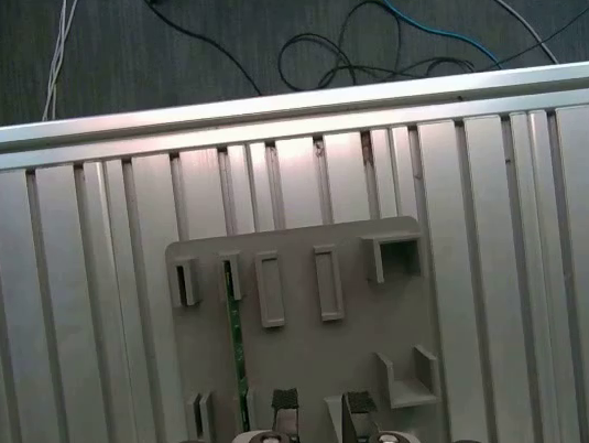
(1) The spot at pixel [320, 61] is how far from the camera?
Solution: 121.4 centimetres
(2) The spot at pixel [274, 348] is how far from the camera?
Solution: 34.9 centimetres
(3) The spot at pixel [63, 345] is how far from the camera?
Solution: 35.2 centimetres
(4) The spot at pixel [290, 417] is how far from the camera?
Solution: 12.9 centimetres
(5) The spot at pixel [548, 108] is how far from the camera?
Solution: 37.0 centimetres
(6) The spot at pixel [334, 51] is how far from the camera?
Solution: 121.5 centimetres
